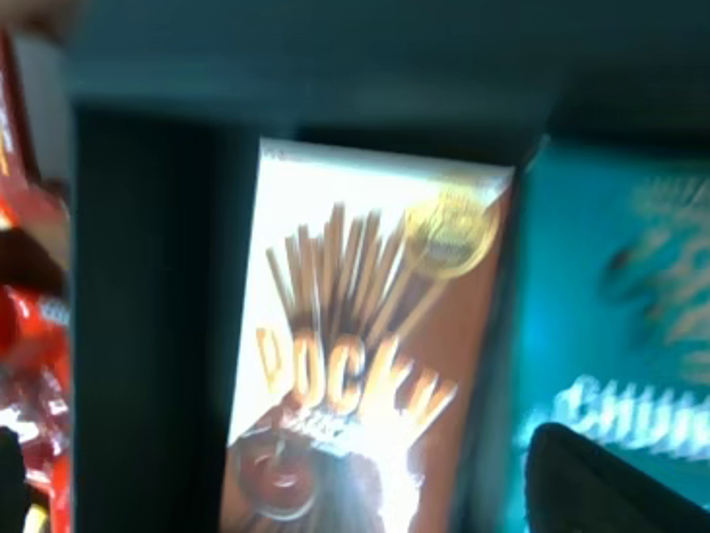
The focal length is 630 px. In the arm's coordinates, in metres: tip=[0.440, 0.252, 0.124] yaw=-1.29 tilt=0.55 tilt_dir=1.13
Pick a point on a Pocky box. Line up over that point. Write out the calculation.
Pocky box: at (377, 223)
Going straight down, the gripper lands at: (406, 339)
Gap right in the picture: about -0.009 m
Gap up in the picture: about 0.034 m
Picture right, in the arm's axes = (cos(yaw), sin(yaw)) = (cos(-1.29), sin(-1.29)) = (0.277, -0.961)
Picture up, in the arm's axes = (-sin(yaw), cos(yaw)) = (0.961, 0.277)
Move = gap right * picture right + gap up * picture up = -0.009 * (0.277, -0.961) + 0.034 * (0.961, 0.277) = (0.030, 0.018) m
New position = tip + move = (0.440, 0.252) + (0.030, 0.018) = (0.470, 0.270) m
Length of the move = sqrt(0.030^2 + 0.018^2) = 0.035 m
Already lined up (within 0.02 m)? 0.035 >= 0.02, so no
